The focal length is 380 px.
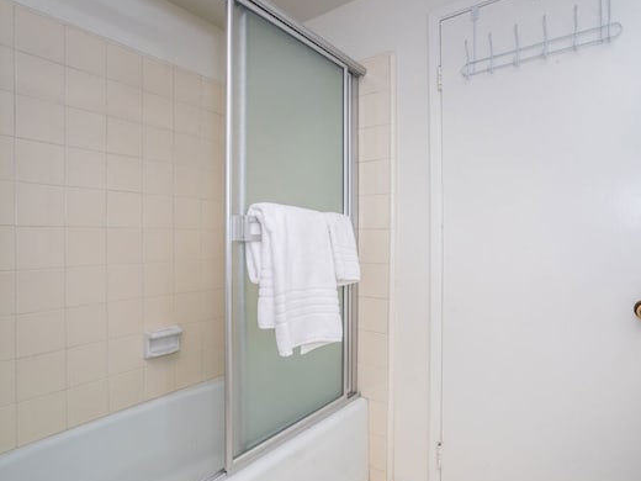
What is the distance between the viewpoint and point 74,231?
4.93ft

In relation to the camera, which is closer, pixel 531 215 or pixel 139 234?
pixel 531 215

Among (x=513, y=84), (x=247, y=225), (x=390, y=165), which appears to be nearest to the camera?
(x=247, y=225)

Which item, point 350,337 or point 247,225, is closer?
point 247,225

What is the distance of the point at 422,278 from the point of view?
5.43ft

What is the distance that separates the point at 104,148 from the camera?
159 centimetres

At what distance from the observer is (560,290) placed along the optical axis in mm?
1364

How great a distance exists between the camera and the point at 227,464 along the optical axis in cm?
117

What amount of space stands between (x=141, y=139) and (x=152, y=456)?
143cm

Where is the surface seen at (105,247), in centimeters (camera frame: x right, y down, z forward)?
(-92, 3, 161)

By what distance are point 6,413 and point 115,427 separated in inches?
16.1

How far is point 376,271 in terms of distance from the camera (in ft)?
5.80

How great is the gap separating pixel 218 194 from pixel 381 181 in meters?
0.91

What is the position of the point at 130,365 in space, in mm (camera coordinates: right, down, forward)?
(-853, 560, 1690)

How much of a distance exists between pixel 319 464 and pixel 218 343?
2.86ft

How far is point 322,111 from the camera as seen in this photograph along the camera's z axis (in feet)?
5.30

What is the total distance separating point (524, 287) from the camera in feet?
4.68

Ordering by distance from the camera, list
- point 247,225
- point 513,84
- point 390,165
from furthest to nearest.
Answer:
point 390,165
point 513,84
point 247,225

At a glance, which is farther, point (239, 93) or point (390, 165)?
point (390, 165)

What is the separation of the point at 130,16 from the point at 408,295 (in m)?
1.75

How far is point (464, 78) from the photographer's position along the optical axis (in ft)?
5.06

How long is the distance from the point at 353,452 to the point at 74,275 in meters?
1.38

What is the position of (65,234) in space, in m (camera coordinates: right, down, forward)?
(-1.00, -0.02, 1.48)
